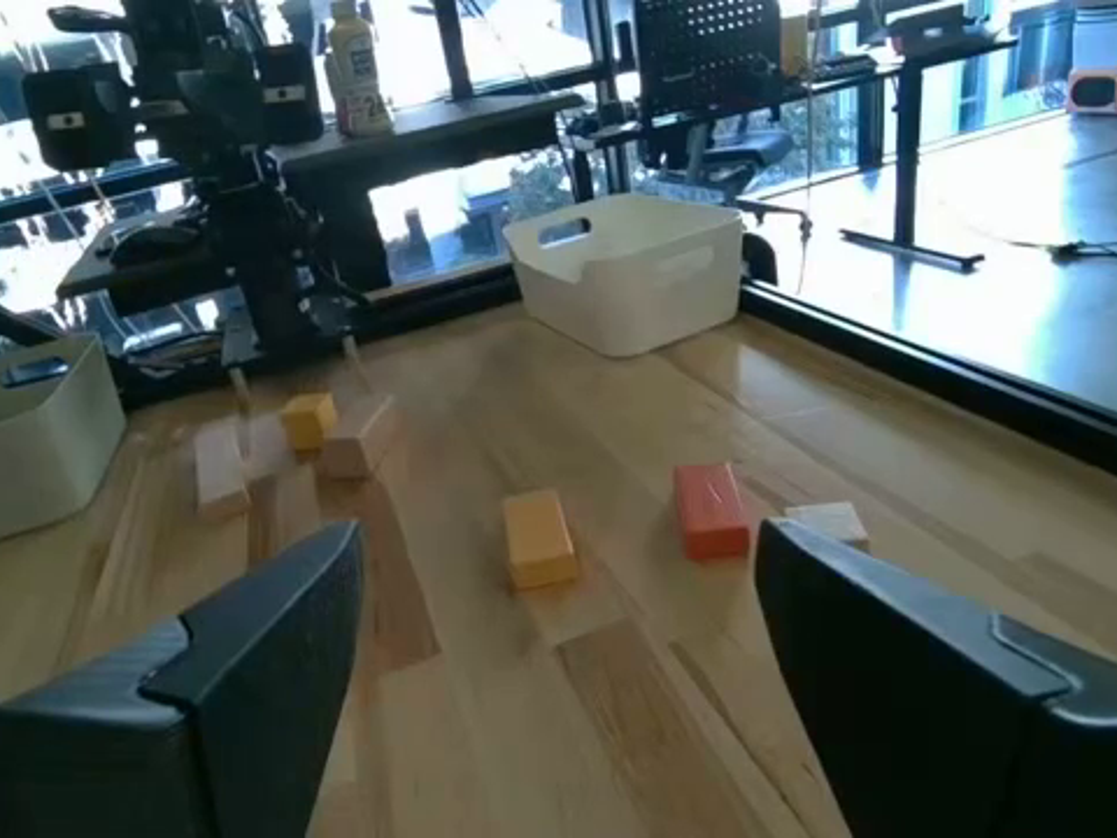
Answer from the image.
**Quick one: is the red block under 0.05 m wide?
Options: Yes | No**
Yes

